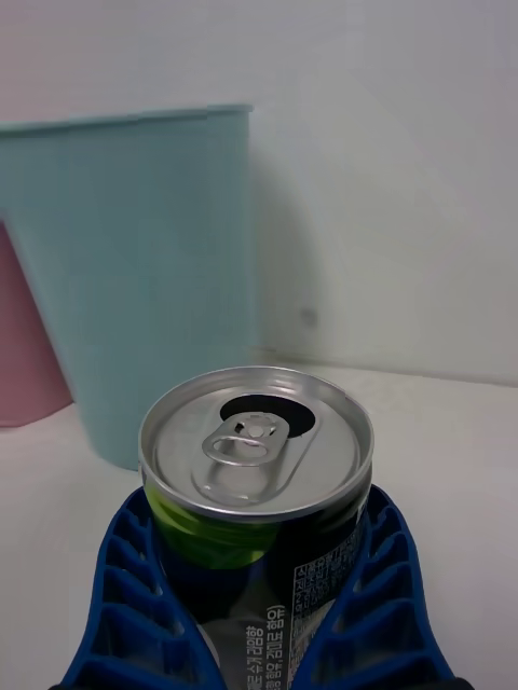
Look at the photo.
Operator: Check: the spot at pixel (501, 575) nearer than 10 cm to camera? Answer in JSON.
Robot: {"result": false}
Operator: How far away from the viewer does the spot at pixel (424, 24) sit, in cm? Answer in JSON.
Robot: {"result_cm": 26.1}
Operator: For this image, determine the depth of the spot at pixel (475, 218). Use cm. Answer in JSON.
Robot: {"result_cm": 30.3}
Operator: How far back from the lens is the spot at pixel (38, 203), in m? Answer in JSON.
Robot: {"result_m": 0.200}
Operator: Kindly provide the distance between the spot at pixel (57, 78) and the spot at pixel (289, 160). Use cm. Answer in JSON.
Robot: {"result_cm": 20.9}
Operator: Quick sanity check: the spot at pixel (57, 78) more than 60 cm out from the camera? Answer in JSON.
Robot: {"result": false}
